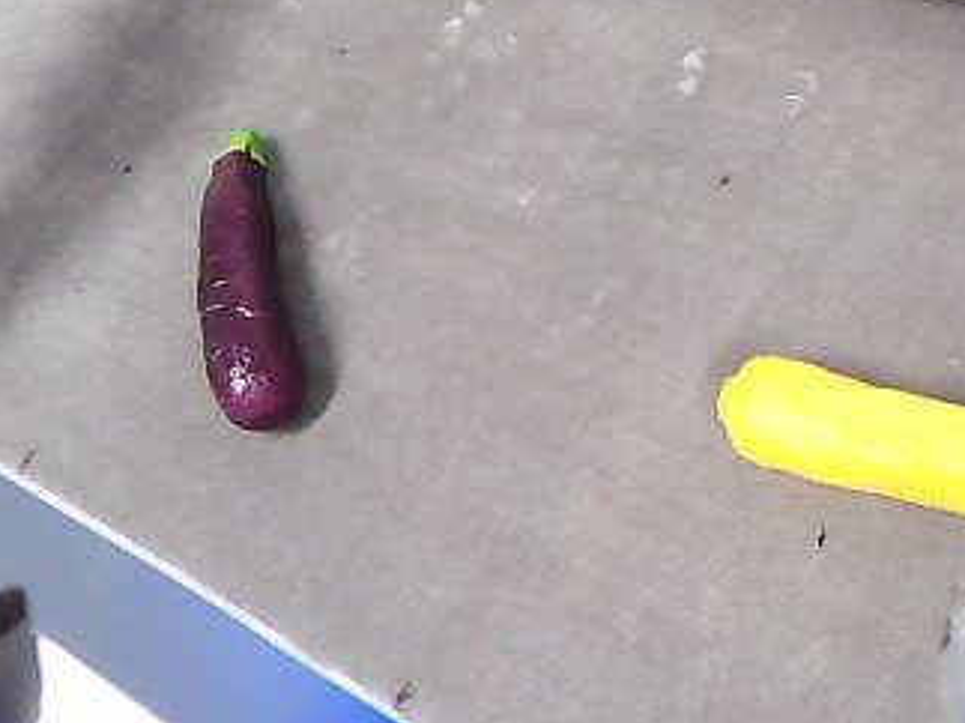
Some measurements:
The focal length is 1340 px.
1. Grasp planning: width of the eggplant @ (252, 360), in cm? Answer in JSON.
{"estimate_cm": 3.3}
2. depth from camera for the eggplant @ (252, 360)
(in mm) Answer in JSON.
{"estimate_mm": 542}
